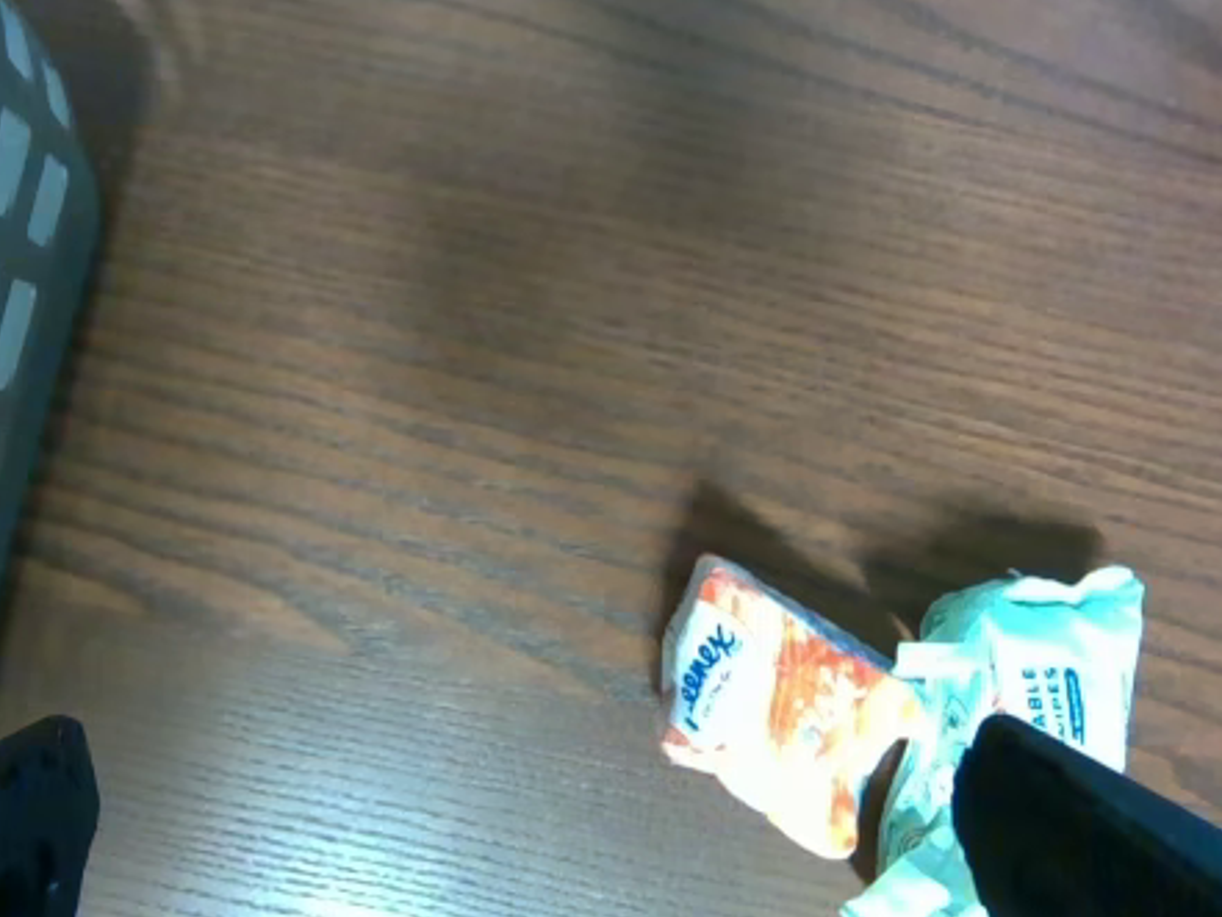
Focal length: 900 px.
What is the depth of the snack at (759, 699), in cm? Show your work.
True span ≈ 5.8 cm
Edges: (665, 642), (873, 769)
Apparent span = √((873 - 665)² + (769 - 642)²) = 244 px
Depth = focal length × true span / apparent span = 900 × 5.8 / 244 = 21.4 cm
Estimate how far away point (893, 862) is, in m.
0.222
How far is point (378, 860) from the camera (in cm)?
25.0
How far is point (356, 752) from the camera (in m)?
0.253
